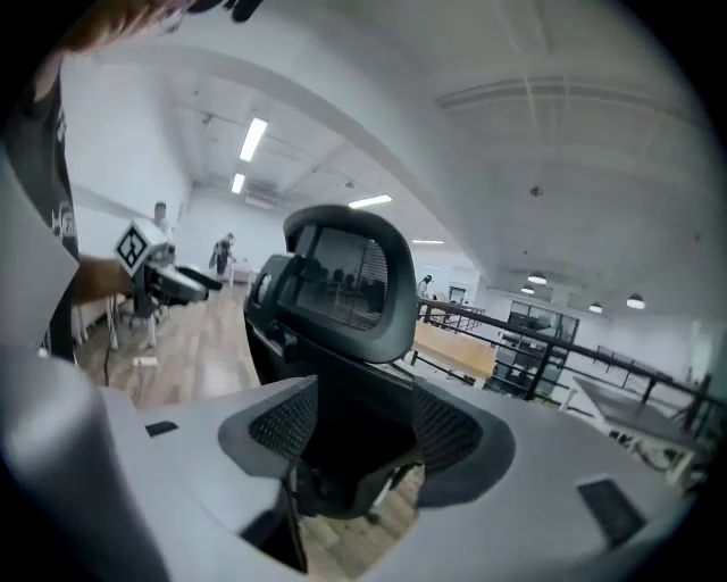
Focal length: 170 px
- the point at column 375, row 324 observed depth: 0.224 meters
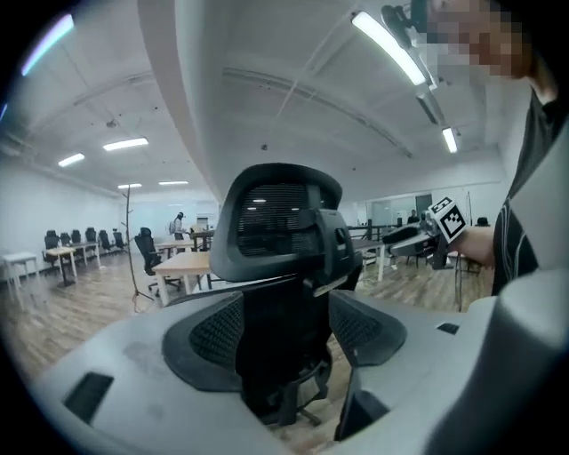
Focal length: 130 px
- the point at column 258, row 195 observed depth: 0.223 meters
